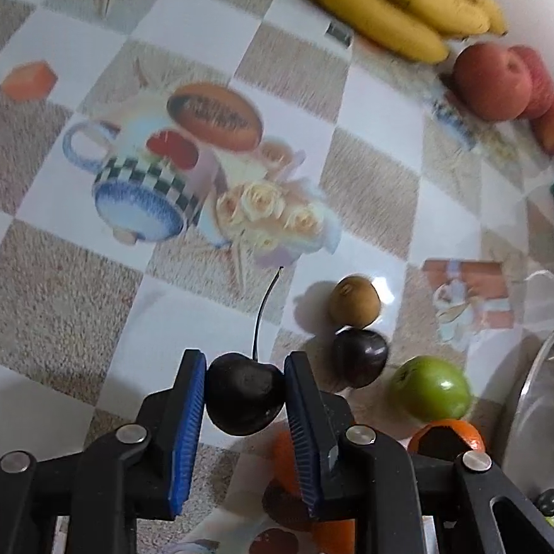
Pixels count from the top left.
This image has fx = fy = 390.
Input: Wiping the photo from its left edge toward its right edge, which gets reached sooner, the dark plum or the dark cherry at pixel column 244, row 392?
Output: The dark cherry
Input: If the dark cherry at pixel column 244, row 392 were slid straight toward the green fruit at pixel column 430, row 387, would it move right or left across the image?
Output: Right
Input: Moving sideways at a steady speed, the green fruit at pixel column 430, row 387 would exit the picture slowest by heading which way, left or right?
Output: Left
